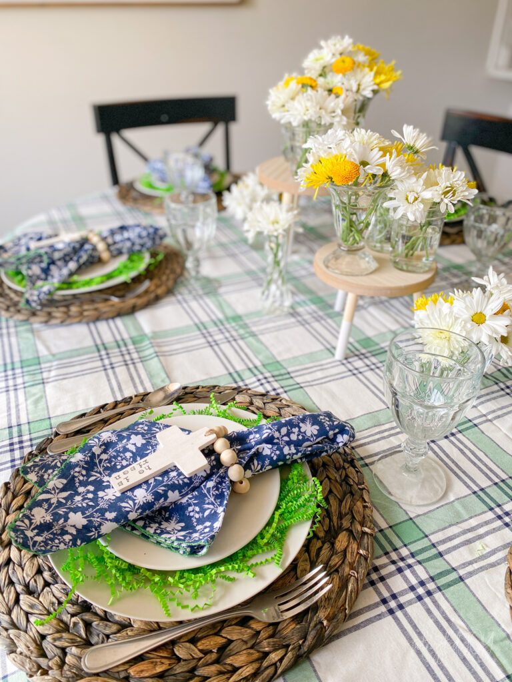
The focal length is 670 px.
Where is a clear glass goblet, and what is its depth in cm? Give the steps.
Location: (425, 406)
Opposite edges: (403, 503), (443, 330)
Apparent size = sqrt((443 - 403)^2 + (503 - 330)^2) = 178 px
True size: about 16.9 cm
Distance = focal length * true size / apparent size = 670 * 16.9 / 178 = 63.6 cm
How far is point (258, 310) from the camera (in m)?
0.95
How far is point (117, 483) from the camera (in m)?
0.56
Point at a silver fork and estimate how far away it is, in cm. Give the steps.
Location: (254, 608)
Opposite edges: (82, 663), (330, 584)
Apparent size = sqrt((330 - 82)^2 + (663 - 584)^2) = 260 px
True size: about 20.2 cm
Distance = focal length * true size / apparent size = 670 * 20.2 / 260 = 52.1 cm
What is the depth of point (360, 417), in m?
0.74
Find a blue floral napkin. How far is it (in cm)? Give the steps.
Location: (159, 496)
Opposite edges: (9, 527), (353, 436)
Apparent size = sqrt((353 - 9)^2 + (527 - 436)^2) = 356 px
True size: about 29.8 cm
Distance = focal length * true size / apparent size = 670 * 29.8 / 356 = 56.1 cm
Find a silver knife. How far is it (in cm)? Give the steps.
Location: (78, 439)
Opposite edges: (47, 450), (239, 391)
Apparent size = sqrt((239 - 47)^2 + (450 - 391)^2) = 201 px
True size: about 19.1 cm
Distance = focal length * true size / apparent size = 670 * 19.1 / 201 = 63.7 cm
